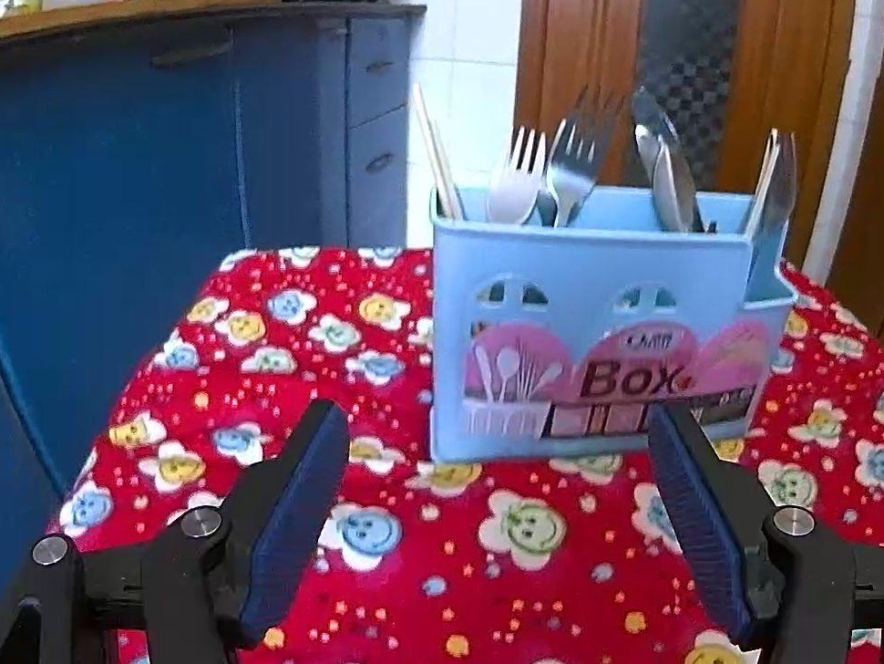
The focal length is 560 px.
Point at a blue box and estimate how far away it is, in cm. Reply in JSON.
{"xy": [588, 322], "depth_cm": 25.0}
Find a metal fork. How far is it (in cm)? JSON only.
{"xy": [517, 178], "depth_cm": 28.4}
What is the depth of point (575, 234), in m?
0.23
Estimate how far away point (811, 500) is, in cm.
25.5
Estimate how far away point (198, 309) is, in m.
0.41
